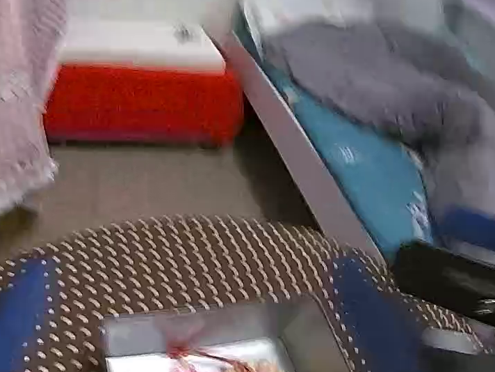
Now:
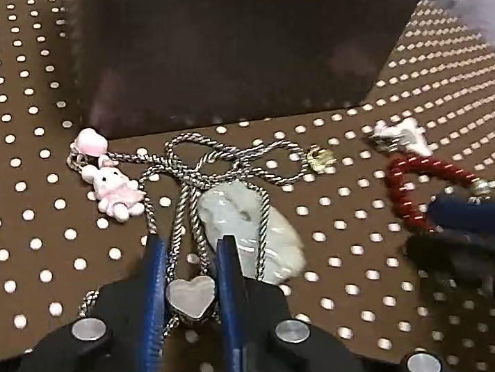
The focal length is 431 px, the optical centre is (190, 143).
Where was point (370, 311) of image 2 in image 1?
out of view
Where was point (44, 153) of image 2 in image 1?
out of view
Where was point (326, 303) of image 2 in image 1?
out of view
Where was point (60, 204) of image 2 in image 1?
out of view
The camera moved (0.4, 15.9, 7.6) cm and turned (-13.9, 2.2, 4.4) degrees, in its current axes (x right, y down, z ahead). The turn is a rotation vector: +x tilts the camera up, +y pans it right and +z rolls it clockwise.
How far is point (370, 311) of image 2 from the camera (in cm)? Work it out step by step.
Same point in image 1: out of view, so can't triangulate
Estimated depth ≈ 13.5 cm
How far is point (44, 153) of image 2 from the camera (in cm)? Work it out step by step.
Same point in image 1: out of view, so can't triangulate
Estimated depth ≈ 15.6 cm
